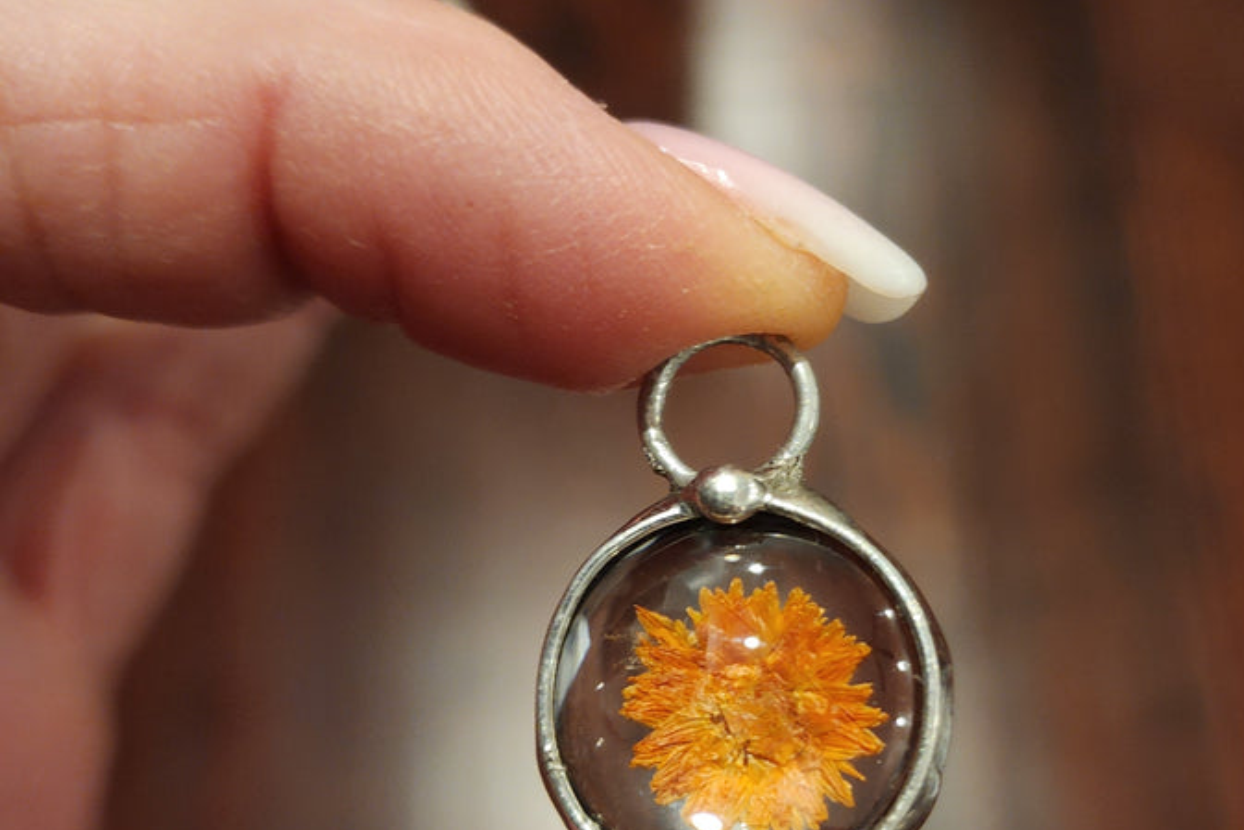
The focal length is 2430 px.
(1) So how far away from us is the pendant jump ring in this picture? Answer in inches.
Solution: 4.7 inches, roughly.
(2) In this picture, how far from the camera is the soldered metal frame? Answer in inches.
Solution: Somewhere near 4.4 inches.
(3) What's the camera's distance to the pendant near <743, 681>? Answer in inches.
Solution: It's about 4.3 inches away.
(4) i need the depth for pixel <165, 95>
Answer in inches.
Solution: Depth: 4.5 inches.
